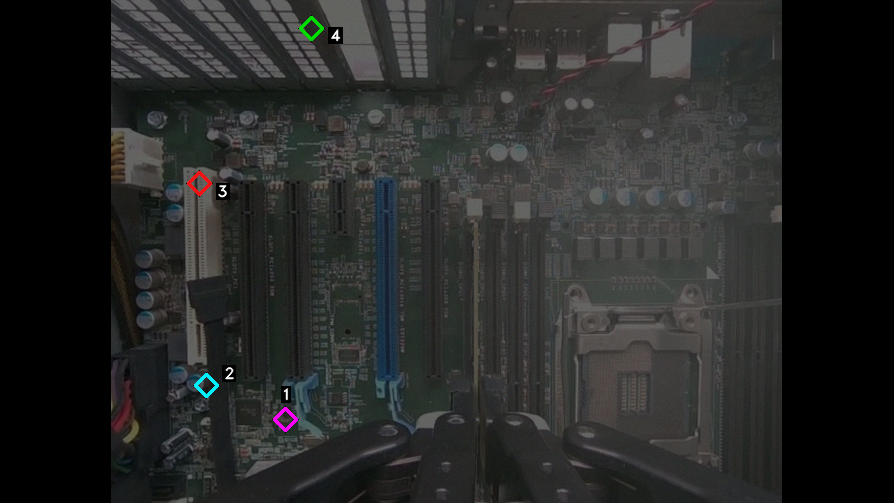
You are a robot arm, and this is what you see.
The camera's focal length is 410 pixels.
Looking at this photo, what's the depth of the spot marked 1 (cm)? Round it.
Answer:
approx. 19 cm
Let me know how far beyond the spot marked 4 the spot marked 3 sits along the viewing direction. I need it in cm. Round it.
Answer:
approx. 4 cm
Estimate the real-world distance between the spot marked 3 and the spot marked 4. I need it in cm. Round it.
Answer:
approx. 8 cm
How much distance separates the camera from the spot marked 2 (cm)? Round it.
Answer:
approx. 19 cm
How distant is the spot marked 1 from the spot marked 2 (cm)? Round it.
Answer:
approx. 4 cm
